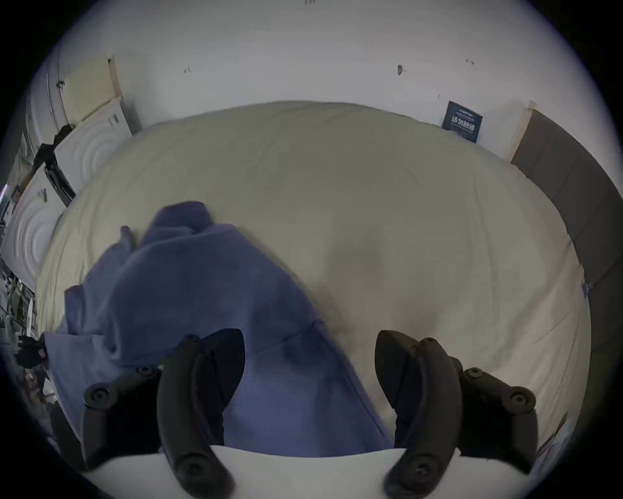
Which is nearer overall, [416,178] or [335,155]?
[416,178]

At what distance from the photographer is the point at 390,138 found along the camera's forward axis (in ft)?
1.033

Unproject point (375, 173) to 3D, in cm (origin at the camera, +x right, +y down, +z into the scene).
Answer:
(8.6, -10.3, 22.5)

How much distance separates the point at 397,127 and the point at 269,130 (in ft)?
1.037

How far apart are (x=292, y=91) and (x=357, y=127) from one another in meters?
0.465

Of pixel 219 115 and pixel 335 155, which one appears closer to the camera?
pixel 335 155

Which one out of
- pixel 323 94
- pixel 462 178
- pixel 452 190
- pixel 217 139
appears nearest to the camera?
pixel 452 190

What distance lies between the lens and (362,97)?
533mm

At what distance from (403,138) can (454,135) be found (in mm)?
374

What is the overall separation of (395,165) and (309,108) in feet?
1.300

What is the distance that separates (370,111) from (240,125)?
0.399 metres

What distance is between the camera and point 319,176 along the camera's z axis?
0.218 meters

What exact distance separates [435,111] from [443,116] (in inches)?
1.56

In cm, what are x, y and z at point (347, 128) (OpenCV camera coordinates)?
(7.7, -25.7, 33.4)

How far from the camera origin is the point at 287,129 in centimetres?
32.5

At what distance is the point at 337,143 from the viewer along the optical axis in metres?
0.281

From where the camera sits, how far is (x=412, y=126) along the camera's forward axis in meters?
0.403

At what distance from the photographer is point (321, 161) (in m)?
0.239

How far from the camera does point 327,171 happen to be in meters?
0.224

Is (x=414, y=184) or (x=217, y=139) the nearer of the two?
(x=414, y=184)

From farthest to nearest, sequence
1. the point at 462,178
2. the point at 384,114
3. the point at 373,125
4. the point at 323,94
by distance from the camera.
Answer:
1. the point at 323,94
2. the point at 384,114
3. the point at 373,125
4. the point at 462,178

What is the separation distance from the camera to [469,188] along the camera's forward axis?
0.219 m

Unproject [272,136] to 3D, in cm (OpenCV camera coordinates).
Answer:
(-7.4, -21.3, 30.0)
